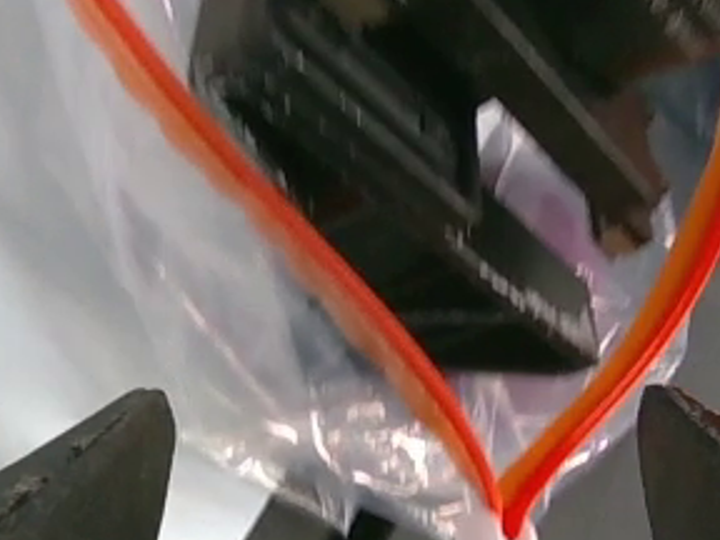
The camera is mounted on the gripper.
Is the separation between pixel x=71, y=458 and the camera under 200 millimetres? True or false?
True

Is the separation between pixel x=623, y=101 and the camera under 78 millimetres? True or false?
False

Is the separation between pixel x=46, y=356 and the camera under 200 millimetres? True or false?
False

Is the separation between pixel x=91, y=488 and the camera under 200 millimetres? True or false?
True

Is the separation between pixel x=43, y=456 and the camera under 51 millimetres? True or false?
False

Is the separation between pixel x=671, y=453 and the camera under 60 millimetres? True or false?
False

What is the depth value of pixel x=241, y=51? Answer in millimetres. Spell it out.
One hundred thirty-two millimetres

